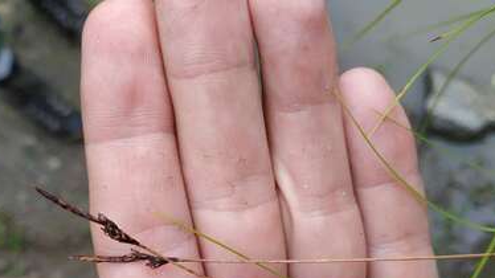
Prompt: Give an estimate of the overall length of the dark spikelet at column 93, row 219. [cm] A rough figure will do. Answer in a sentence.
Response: It comes to about 3 centimeters.

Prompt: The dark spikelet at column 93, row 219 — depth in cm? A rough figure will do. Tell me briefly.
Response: Looks like 22 centimeters.

